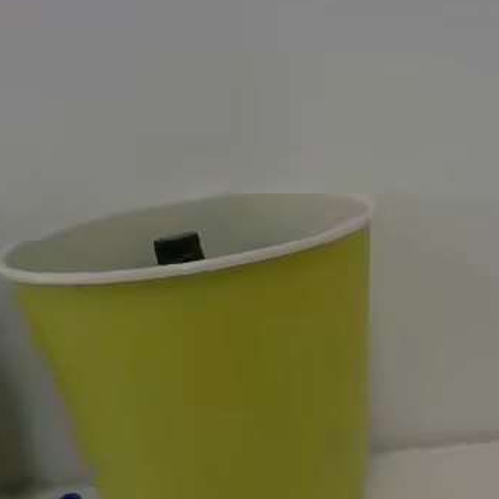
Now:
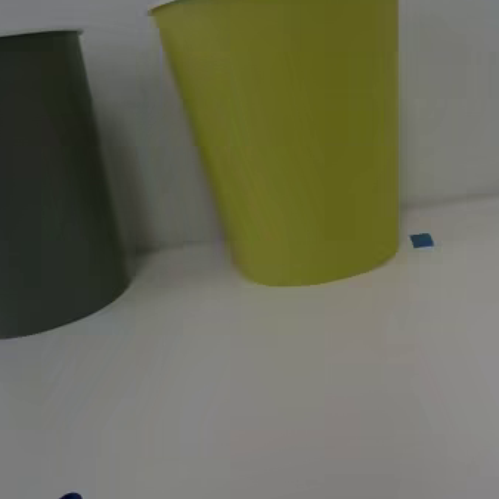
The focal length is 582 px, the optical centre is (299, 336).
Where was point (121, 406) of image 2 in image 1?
out of view
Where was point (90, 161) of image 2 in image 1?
out of view
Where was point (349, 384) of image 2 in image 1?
out of view
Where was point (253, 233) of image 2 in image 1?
out of view
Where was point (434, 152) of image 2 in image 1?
[410, 387]
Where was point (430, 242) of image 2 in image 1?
out of view
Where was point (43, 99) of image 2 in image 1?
out of view
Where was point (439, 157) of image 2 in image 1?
[416, 392]
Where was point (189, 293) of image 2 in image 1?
out of view
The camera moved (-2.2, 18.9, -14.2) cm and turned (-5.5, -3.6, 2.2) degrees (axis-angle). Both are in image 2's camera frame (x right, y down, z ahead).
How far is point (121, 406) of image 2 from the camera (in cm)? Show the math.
In image 1: out of view, so can't triangulate
Depth ≈ 36.9 cm
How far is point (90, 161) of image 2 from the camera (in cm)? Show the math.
In image 1: out of view, so can't triangulate
Depth ≈ 50.0 cm
